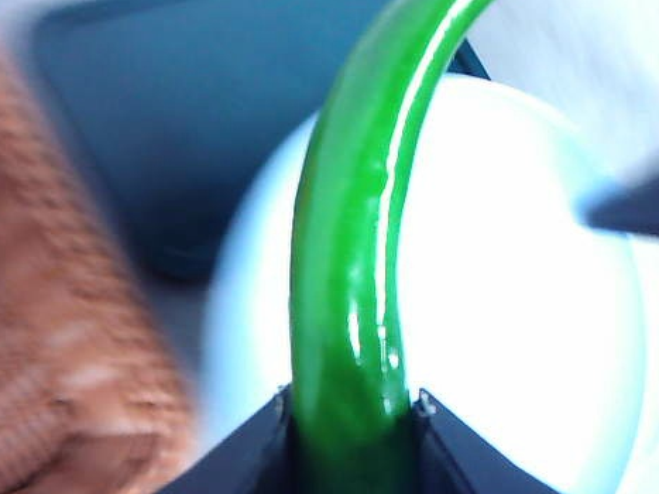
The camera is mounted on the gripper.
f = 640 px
What depth would a depth sensor at the camera report for the spot at 620,258, in millimeters? Digits only.
=> 297
How much distance separates the camera from the plate @ 514,308, in millimeters? Digits only.
=> 253
What's the camera's distance to the pepper @ 352,308, in millimeters? Digits only.
=> 110
The spot at 366,143 is how far from the camera, in millimeters? Digits only.
=> 116
what is distance between the plate @ 514,308 and the pepper @ 352,308
Answer in millimeters. Digits only.
=> 160
If you stretched a string from the spot at 383,308 straight to the spot at 477,280, how long would it be, in millimeters? Digits only.
=> 140
